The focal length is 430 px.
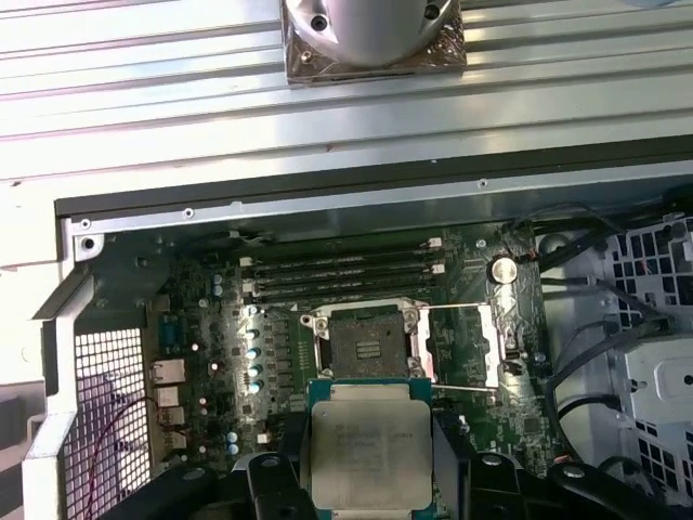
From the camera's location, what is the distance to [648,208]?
32.3cm

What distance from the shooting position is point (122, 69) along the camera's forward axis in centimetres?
38.5

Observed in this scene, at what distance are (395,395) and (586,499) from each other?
0.072 meters

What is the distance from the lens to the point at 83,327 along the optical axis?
24.5 centimetres

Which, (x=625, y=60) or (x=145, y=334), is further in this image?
(x=625, y=60)

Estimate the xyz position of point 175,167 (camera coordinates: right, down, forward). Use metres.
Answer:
(-0.148, -0.086, 0.378)

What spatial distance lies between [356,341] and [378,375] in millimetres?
31

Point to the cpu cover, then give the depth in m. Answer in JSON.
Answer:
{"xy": [465, 345], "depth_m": 0.339}

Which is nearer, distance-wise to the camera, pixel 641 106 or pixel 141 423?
pixel 141 423

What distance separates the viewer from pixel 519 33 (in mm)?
379

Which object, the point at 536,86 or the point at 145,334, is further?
the point at 536,86

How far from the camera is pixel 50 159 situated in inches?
14.87

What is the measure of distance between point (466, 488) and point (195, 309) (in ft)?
0.932

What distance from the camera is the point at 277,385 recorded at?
339mm

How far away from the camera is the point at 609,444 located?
34.4cm

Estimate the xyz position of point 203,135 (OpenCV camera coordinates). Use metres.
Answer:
(-0.125, -0.115, 0.380)

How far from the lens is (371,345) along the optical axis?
33.7 cm

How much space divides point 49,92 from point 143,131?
0.094 metres
